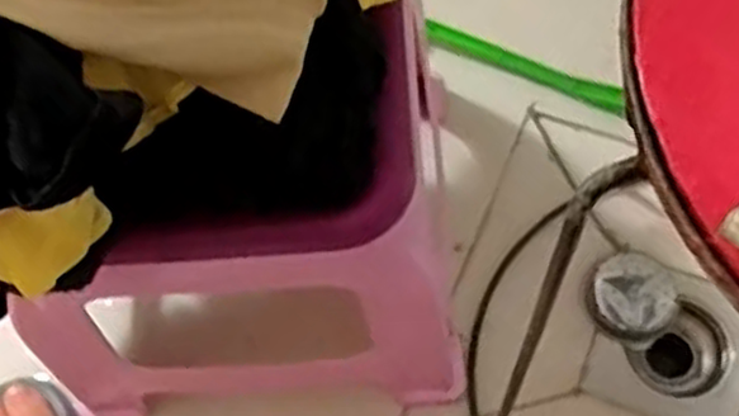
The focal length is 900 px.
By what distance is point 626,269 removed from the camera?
71.4 centimetres

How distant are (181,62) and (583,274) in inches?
17.31

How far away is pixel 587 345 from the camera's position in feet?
2.30

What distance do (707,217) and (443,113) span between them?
21.48 inches

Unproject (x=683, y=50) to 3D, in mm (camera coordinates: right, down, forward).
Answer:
(97, -49, 276)

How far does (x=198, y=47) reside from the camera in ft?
1.22

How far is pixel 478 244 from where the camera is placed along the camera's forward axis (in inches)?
29.32

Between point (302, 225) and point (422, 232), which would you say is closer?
point (302, 225)

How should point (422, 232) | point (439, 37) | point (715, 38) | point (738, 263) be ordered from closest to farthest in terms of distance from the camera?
point (738, 263) < point (715, 38) < point (422, 232) < point (439, 37)

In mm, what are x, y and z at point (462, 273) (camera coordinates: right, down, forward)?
(76, 54, 739)

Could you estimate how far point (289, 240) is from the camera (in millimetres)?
467

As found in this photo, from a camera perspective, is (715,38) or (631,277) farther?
(631,277)

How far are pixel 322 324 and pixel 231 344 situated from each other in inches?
2.97

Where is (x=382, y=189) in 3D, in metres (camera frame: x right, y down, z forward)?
(0.007, -0.010, 0.469)

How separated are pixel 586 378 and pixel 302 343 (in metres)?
0.23

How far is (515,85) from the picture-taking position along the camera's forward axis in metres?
0.80

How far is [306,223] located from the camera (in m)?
0.46

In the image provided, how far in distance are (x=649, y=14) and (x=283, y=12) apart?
16.4cm

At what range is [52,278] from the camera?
406 mm

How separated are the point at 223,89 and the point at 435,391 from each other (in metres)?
0.36

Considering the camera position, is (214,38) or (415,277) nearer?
(214,38)

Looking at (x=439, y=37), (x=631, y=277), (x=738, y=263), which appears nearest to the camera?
(x=738, y=263)

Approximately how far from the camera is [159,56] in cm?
36.5
